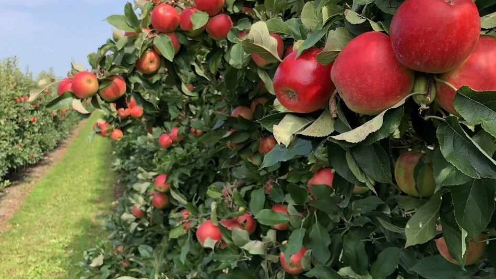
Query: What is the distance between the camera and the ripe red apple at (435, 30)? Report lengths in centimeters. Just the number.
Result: 41.2
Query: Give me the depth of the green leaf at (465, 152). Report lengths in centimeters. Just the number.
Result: 43.1
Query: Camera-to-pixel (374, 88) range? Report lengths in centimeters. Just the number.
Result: 44.3
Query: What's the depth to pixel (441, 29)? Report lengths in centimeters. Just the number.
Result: 41.3
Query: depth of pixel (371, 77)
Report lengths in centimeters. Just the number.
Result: 44.0
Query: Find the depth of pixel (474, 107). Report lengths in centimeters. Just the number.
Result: 42.1
